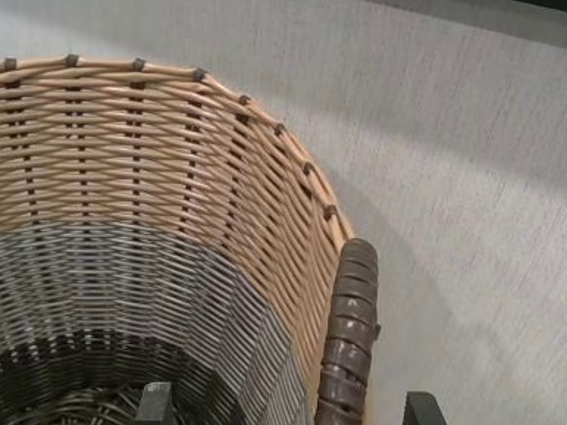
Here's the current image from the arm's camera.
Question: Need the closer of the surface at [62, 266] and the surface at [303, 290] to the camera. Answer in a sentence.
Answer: The surface at [62, 266] and the surface at [303, 290] differ in depth, and the closer of them is the surface at [303, 290].

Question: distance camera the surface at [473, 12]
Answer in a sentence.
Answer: The surface at [473, 12] appears at a camera distance of 37.7 centimeters.

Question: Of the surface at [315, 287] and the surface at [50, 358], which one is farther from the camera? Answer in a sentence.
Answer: Out of the surface at [50, 358] and the surface at [315, 287], the one further from the camera is the surface at [50, 358].

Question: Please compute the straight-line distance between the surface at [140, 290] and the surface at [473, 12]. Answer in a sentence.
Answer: Going straight from the surface at [140, 290] to the surface at [473, 12] covers 31.7 centimeters.

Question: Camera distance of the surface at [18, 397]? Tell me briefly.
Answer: The depth of the surface at [18, 397] is 47.7 centimeters.

